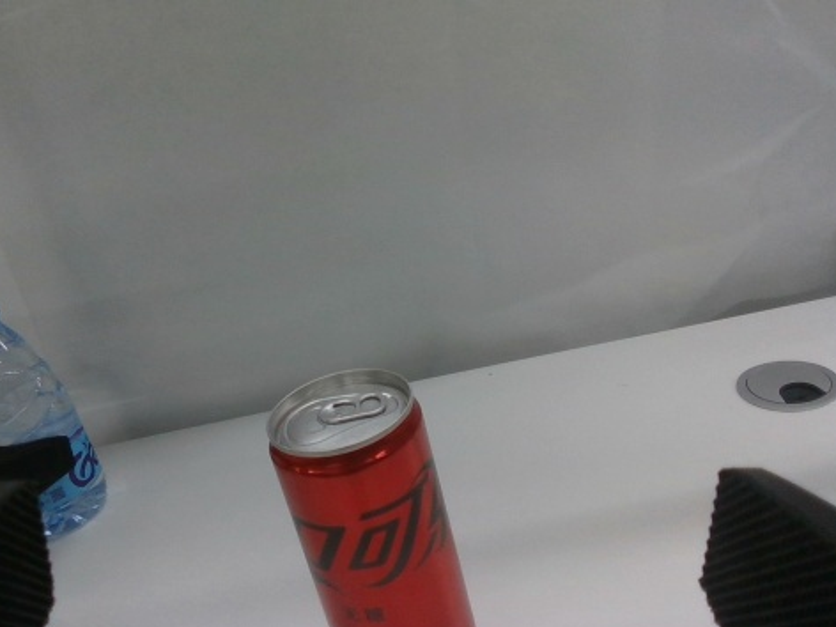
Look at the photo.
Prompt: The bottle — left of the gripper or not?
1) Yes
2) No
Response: 1

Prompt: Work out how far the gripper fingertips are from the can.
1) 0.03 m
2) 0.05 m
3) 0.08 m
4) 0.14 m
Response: 4

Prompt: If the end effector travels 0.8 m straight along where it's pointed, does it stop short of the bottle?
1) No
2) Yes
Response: 1

